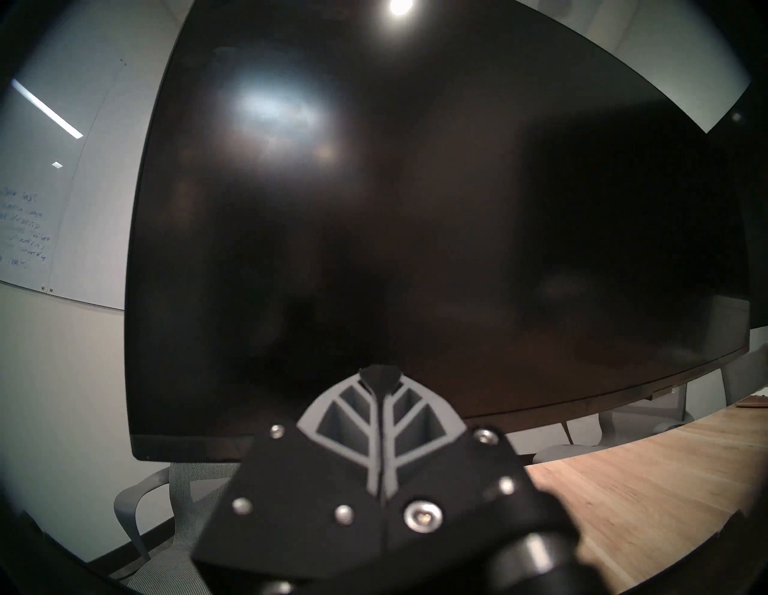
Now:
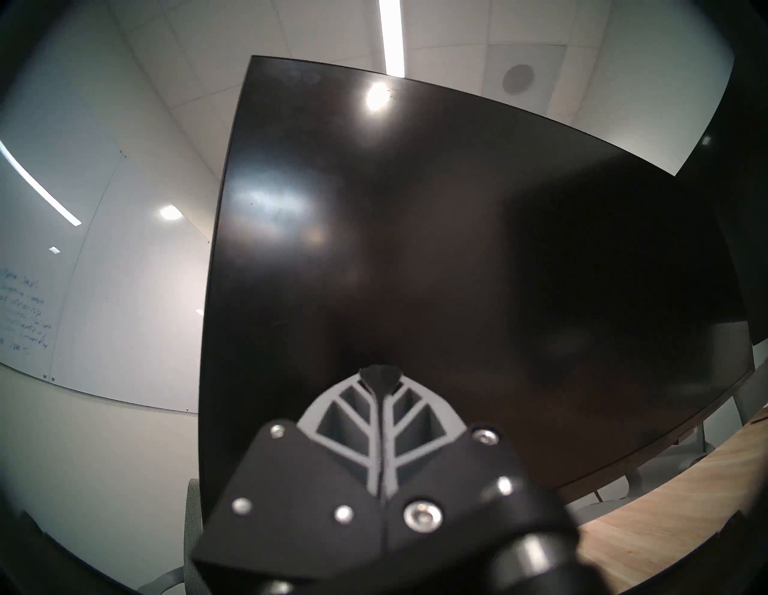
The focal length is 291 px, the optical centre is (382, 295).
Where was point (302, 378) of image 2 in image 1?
[229, 265]
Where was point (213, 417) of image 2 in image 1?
[137, 300]
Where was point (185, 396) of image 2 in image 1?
hidden
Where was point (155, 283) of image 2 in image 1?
hidden
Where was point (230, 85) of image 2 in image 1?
out of view
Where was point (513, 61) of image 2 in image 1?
out of view
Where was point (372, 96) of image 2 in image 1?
out of view
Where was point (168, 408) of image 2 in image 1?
hidden
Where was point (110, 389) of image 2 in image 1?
[113, 297]
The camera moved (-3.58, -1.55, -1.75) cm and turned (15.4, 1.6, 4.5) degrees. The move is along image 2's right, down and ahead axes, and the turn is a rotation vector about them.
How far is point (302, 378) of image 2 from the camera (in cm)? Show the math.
In image 1: (229, 265)
Lens distortion: small
With the camera's turn undone = (229, 265) rotated by (-15.4, -1.6, -4.5) degrees = (217, 357)
Shift in x = 217 - 302 = -85 px
Pixels from centre = 217 - 382 = -165 px
Depth = (focal length * move right - pixels from centre * move ahead) / shift = (291 * (-3.58) - (-165) * (-1.75)) / (-85) = (-1041.78 - 288.75) / (-85) = -1330.53 / (-85) = 15.7 cm
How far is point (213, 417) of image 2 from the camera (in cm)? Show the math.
In image 1: (137, 300)
Lens distortion: too large to triangulate
Estimated depth ≈ 13.3 cm
